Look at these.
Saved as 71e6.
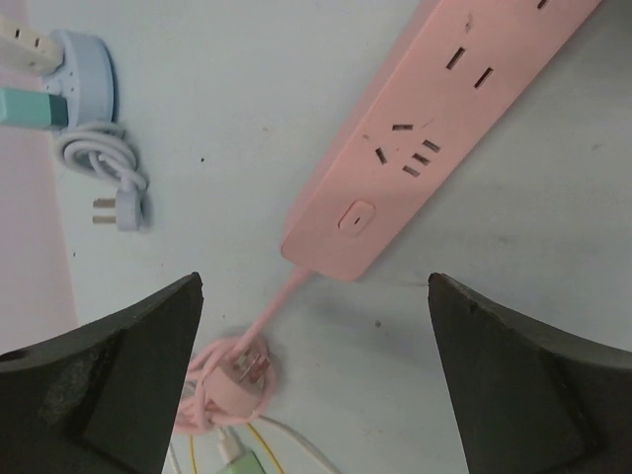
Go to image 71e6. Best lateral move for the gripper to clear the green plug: right.
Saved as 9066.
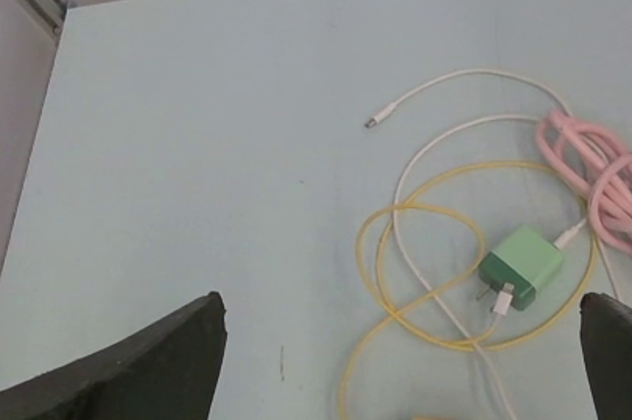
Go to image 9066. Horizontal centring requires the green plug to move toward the left.
